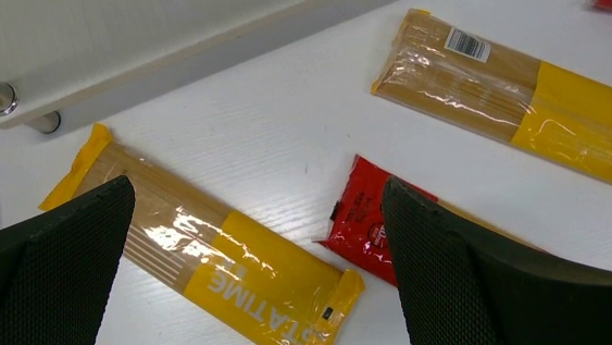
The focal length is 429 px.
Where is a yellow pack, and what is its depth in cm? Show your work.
Position in the image: (216, 268)
Endpoints: (75, 158), (336, 333)
Size in the image = sqrt((336 - 75)^2 + (333 - 158)^2) = 314 px
True size ≈ 27.0 cm
Depth = focal length * true size / size in the image = 429 * 27.0 / 314 = 36.9 cm
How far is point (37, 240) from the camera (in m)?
0.094
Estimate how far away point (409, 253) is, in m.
0.118
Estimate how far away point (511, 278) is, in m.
0.065
